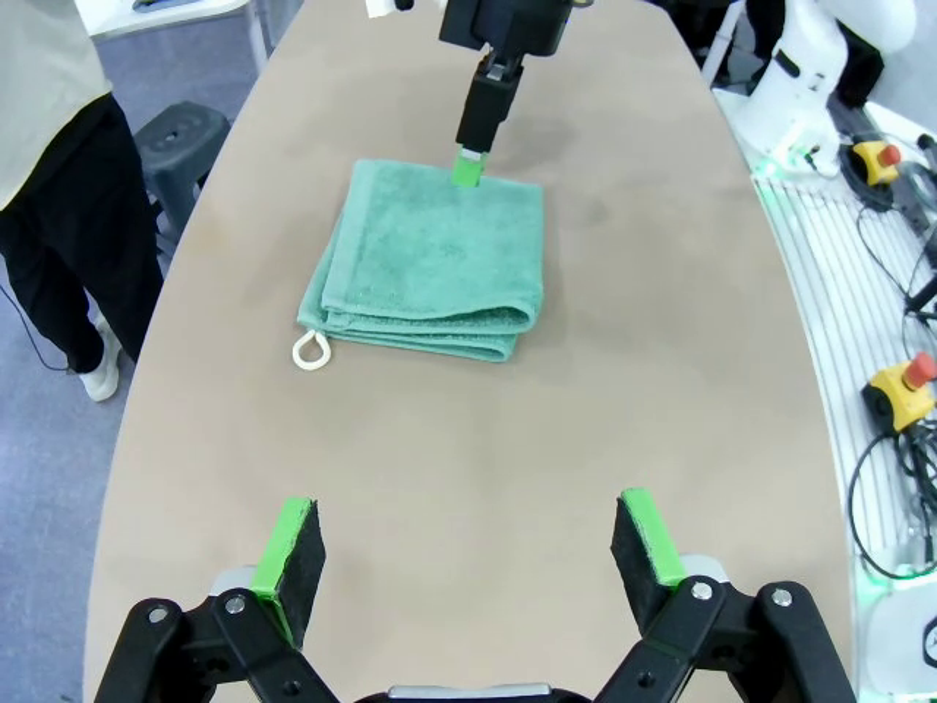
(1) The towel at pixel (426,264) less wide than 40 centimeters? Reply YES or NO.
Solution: YES
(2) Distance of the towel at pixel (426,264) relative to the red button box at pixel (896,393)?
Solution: 58.9 centimeters
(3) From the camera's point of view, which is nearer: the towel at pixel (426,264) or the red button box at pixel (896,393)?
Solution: The closer one is the towel.
